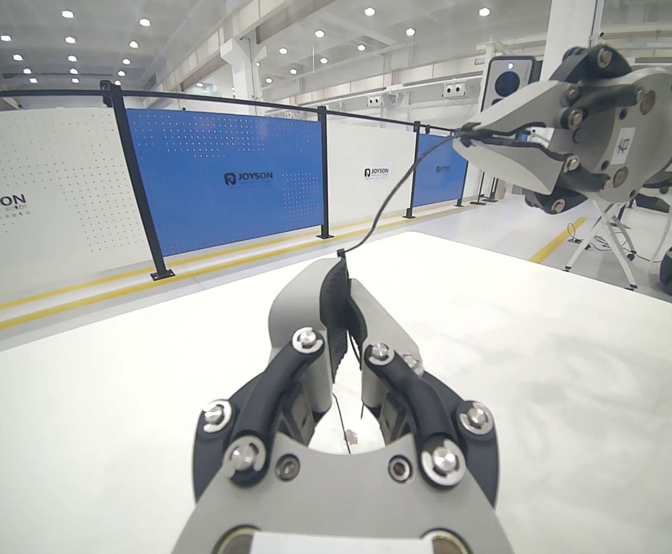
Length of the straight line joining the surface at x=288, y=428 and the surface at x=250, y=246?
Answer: 9.0 feet
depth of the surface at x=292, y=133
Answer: 7.5 feet
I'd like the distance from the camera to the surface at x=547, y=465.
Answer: 0.6 feet
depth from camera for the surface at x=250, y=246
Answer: 8.7 feet
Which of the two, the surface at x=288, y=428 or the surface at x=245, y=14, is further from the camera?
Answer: The surface at x=245, y=14
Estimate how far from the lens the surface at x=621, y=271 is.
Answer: 6.4 feet
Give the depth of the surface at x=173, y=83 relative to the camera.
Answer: 17.8 feet
